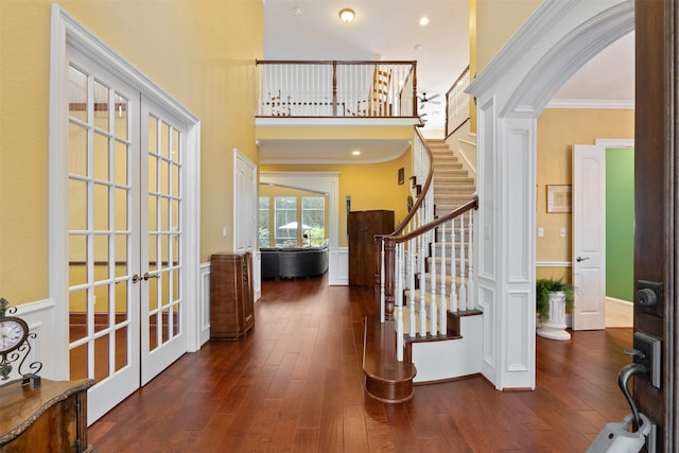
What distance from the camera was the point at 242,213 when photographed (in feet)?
15.8

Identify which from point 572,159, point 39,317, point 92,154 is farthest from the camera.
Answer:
point 572,159

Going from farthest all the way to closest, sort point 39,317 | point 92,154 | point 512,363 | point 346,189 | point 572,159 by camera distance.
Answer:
point 346,189
point 572,159
point 512,363
point 92,154
point 39,317

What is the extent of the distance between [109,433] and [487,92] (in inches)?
146

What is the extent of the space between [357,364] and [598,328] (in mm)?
3390

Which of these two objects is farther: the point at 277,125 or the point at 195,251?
the point at 277,125

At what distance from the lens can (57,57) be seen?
1.69 meters

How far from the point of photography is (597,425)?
2094 millimetres

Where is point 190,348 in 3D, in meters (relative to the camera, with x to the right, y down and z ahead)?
(-1.51, 1.24, 3.28)

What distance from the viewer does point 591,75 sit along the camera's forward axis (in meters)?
3.67

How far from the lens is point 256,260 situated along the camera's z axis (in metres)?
5.58

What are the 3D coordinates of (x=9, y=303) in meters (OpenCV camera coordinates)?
(-1.51, 0.35, 1.47)

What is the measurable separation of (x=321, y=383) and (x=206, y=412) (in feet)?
2.84

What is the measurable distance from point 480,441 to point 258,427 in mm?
1357

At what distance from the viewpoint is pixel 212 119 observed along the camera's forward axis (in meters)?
3.75

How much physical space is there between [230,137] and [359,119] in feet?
7.90

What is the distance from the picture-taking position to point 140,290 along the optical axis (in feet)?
8.36

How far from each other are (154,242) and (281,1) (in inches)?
223

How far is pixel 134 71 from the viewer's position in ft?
7.71

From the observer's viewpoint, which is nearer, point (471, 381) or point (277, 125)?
point (471, 381)

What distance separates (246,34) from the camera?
5.07 meters

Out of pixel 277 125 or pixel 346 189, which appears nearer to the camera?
pixel 277 125

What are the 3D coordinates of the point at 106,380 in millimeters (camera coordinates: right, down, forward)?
(-1579, 1043, 2189)
